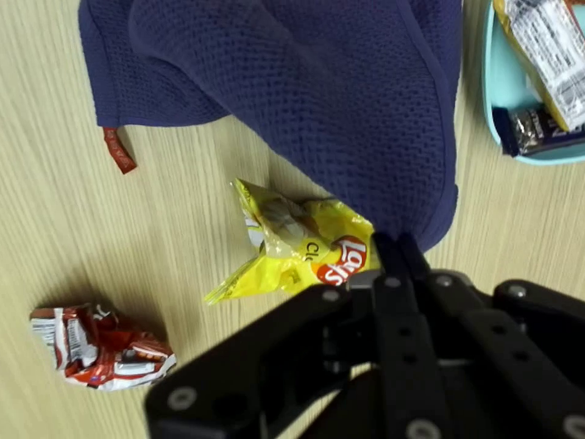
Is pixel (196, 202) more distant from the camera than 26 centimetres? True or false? true
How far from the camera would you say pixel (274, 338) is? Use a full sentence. The distance between the camera and pixel (274, 338) comes out to 10 centimetres.
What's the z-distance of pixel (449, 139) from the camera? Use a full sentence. From the viewpoint of this photo, pixel (449, 139) is 17 centimetres away.
